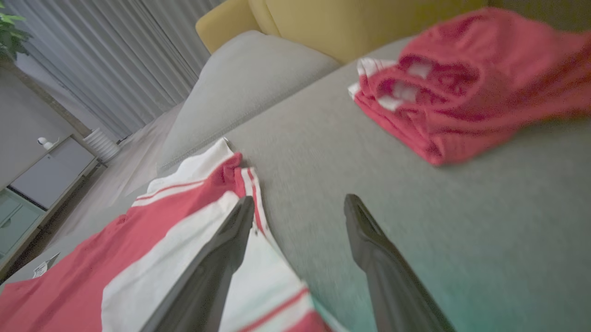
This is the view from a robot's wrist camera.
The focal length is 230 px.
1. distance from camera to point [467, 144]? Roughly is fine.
Approx. 6in
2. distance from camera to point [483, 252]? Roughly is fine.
Approx. 4in
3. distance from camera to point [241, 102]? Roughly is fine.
Approx. 22in
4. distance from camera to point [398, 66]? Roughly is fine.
Approx. 8in
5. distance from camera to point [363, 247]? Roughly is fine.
Approx. 3in
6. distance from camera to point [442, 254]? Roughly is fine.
Approx. 5in
